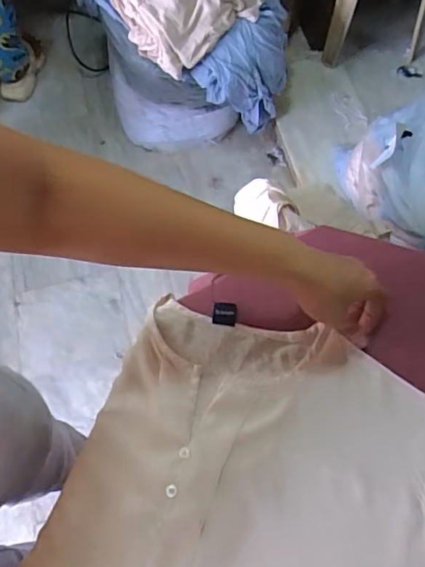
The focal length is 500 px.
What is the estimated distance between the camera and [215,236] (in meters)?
0.390

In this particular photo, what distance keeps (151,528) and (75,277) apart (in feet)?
3.432

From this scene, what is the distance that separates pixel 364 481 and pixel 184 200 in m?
0.295

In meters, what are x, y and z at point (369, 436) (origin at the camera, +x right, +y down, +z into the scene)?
(0.145, 0.140, 0.474)

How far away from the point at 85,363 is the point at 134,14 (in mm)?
957

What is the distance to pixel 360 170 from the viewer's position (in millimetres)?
1277

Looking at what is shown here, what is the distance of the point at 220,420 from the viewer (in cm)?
49.8

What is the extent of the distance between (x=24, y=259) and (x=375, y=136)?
1049mm

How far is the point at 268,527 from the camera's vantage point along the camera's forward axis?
453mm

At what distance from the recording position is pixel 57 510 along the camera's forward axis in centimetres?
49.6

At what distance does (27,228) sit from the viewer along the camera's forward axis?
33.6cm

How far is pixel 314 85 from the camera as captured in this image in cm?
168.5

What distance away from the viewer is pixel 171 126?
1507 millimetres

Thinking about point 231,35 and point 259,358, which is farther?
point 231,35

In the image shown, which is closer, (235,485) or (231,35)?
(235,485)

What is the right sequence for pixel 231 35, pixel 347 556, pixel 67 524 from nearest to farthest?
1. pixel 347 556
2. pixel 67 524
3. pixel 231 35

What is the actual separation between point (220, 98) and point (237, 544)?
1.163 m

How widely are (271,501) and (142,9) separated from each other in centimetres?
122.8

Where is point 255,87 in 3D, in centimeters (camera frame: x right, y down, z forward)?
(12.0, -54.2, 133.3)

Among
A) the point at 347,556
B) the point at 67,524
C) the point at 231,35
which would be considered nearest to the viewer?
the point at 347,556

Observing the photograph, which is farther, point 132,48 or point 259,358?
point 132,48

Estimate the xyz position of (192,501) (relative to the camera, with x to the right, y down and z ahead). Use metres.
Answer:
(-0.017, 0.194, 0.470)

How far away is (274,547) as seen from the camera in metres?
0.447
